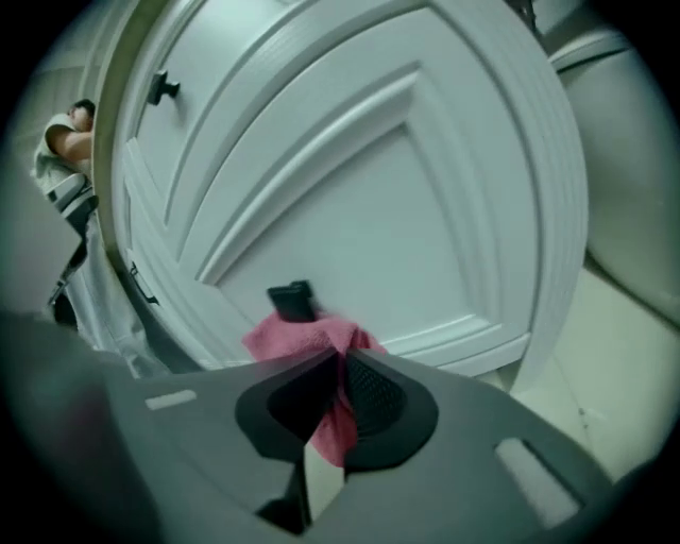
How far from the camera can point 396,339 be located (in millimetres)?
119

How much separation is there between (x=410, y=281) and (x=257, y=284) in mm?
113

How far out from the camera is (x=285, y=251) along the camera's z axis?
0.100 m

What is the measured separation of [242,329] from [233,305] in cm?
4.4

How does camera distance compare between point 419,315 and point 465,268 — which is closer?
point 465,268

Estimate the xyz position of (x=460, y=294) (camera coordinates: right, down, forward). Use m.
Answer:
(0.076, 0.017, 0.088)

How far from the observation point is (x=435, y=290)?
9.1 centimetres

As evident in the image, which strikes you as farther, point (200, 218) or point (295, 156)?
point (200, 218)

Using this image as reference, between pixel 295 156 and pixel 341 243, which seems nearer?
pixel 295 156

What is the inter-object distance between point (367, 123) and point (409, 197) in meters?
0.038

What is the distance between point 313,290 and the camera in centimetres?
11.1

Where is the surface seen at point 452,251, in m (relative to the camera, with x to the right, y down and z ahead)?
(0.059, -0.009, 0.075)

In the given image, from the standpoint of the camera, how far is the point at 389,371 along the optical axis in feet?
0.225

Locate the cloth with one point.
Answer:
[309,343]

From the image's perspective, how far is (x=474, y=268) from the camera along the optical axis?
75 millimetres

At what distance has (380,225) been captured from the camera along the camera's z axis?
0.078 meters

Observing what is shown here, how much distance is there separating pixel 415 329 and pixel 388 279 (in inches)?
2.03

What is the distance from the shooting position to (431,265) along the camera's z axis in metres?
0.083
